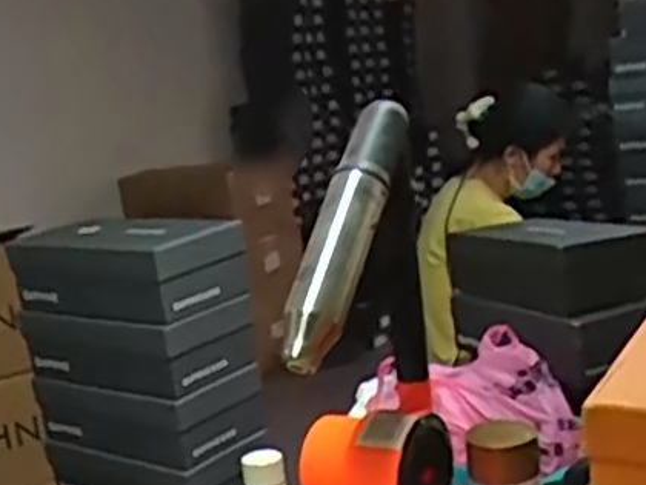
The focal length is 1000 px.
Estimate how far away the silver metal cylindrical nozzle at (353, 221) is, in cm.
89.9
